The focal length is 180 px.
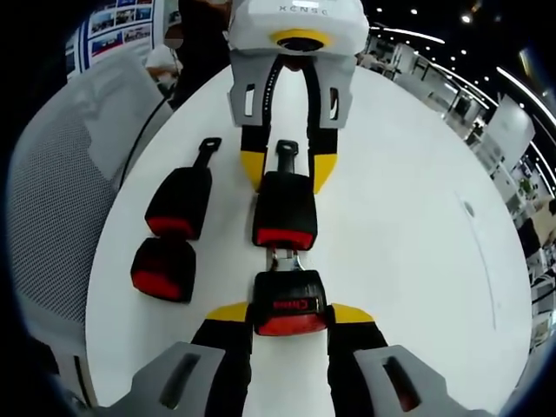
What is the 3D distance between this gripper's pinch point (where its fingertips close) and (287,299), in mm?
17

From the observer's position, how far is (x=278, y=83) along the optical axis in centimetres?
41.9

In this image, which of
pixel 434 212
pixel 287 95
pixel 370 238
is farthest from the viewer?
pixel 287 95

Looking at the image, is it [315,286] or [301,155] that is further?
[301,155]

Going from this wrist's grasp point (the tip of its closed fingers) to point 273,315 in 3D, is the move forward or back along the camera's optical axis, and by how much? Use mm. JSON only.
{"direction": "back", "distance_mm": 22}

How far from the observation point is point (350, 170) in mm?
234

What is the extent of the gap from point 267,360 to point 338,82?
225 millimetres

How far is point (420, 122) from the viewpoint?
47.8cm

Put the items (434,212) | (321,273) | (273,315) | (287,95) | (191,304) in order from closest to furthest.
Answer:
1. (273,315)
2. (191,304)
3. (321,273)
4. (434,212)
5. (287,95)

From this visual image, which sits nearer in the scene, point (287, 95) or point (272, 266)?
point (272, 266)

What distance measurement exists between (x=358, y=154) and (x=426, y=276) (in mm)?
203

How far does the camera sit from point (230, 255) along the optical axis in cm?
15.3

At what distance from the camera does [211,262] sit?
147 millimetres

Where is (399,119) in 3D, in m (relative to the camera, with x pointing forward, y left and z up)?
(0.418, -0.345, 0.287)

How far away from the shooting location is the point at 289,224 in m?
0.145

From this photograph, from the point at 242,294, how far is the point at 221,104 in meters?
0.349

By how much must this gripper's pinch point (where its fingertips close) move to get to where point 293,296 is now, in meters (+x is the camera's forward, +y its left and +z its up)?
(-0.014, -0.002, 0.009)

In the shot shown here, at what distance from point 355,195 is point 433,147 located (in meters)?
0.410

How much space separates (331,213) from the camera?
191 millimetres

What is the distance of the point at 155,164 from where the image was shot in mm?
203

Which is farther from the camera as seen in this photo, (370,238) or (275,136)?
(275,136)

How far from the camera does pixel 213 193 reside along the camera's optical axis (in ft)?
0.612

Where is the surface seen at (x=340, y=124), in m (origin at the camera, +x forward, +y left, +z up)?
(0.141, -0.049, 0.079)

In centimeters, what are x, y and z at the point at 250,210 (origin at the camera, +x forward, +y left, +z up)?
(18.0, 3.3, 0.5)

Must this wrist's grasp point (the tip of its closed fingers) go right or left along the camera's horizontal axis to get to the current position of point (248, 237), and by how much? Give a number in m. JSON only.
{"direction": "left", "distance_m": 0.036}

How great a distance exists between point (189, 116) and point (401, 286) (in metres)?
0.415
